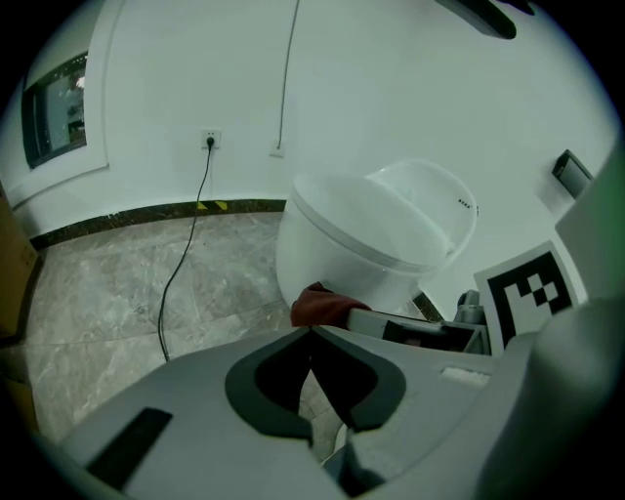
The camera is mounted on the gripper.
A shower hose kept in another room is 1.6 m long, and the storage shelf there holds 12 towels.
Estimate how far the spot at (269, 159) lies from the toilet at (371, 235) in the physical scene. Report lengths in cm. Digits only.
77.7

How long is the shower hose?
1.6 m

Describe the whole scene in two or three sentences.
A white toilet stands against a pale wall on a grey, marbled tile floor. A black cord runs from the wall down across the floor, and a dark red piece of fabric is near the toilet. Part of a gripper and a black-and-white square marker are in the foreground.

Is the camera more than 30 centimeters away from the toilet at (371, 235)?
No

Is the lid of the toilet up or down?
The toilet lid is down.

Depth to the cloth at (322, 306), please. Report lengths in cm. Digits only.
17.3

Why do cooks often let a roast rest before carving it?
Resting helps the meat keep more of its juices when it is cut.

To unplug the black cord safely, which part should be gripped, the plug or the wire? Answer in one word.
Plug

